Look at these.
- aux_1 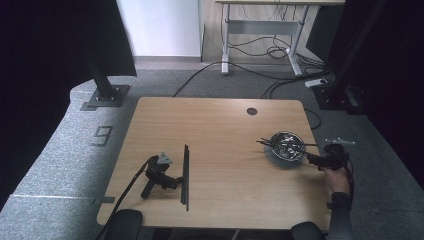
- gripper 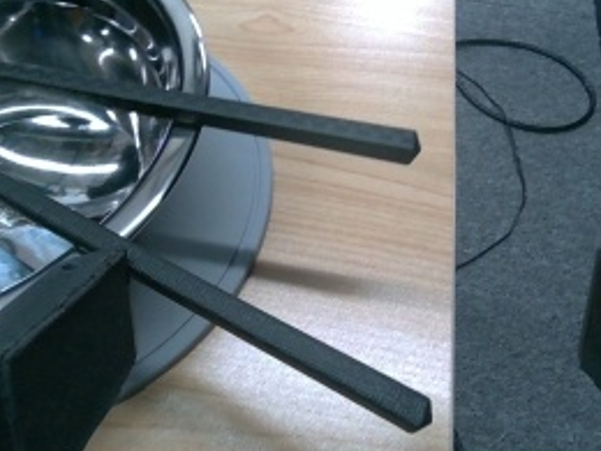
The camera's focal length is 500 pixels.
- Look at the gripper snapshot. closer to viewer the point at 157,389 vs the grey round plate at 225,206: the point at 157,389
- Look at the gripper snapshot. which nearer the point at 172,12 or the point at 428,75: the point at 172,12
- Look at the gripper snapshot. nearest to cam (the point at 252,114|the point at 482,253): the point at 252,114
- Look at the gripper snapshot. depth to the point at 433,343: 14.5 cm
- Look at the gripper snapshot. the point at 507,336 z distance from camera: 79.3 cm
